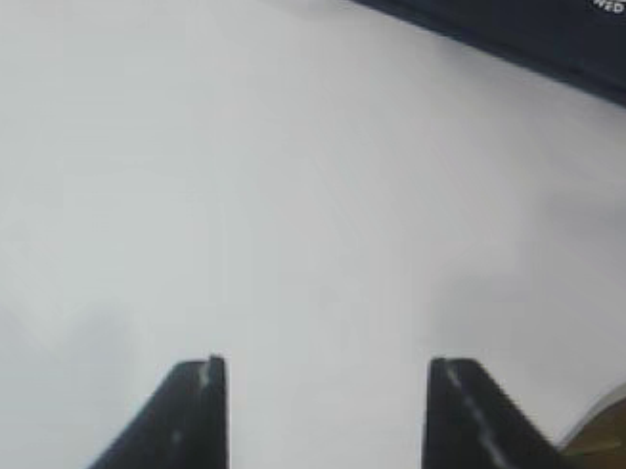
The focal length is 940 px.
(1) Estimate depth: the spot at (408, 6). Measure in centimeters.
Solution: 42.1 cm.
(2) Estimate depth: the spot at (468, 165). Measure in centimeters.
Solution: 38.4 cm.
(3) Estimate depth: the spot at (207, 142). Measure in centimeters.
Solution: 40.6 cm.
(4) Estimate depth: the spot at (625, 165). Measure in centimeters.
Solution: 37.5 cm.
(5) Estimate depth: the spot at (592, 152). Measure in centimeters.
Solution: 38.0 cm.
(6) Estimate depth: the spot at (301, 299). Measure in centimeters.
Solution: 36.2 cm.
